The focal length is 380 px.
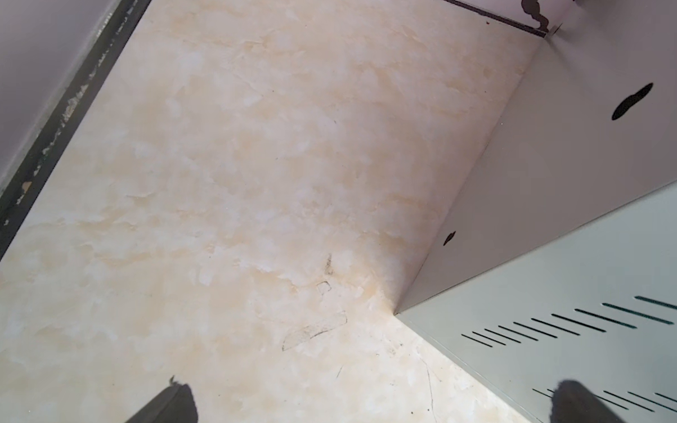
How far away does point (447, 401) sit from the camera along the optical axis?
38.5cm

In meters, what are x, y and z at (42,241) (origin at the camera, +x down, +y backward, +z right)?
(0.025, -0.376, -0.270)

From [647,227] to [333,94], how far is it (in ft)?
1.33

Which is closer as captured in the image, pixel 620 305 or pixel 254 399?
pixel 620 305

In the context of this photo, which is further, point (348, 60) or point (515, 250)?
point (348, 60)

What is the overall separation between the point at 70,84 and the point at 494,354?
55.4cm

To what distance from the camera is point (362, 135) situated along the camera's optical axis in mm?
478

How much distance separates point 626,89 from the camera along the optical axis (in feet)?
0.64

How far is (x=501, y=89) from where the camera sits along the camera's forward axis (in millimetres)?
552

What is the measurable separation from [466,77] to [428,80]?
65mm

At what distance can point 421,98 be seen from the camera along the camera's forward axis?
1.698ft

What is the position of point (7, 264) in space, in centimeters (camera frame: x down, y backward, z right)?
(4.3, -36.6, -29.1)

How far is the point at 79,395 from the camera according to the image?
34.1cm

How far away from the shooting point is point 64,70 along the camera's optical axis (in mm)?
483

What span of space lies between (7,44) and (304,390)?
1.421 feet

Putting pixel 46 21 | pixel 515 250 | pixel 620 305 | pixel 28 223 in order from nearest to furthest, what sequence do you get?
pixel 620 305 → pixel 515 250 → pixel 28 223 → pixel 46 21

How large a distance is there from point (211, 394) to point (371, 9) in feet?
1.68

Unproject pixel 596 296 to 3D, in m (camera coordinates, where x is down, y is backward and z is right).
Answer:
(0.041, -0.186, 0.134)

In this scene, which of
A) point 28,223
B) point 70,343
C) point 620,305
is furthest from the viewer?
point 28,223

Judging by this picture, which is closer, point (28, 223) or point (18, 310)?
point (18, 310)

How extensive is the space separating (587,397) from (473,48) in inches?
23.16

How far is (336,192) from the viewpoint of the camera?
0.44 metres

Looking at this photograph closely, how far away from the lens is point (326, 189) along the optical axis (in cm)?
44.4
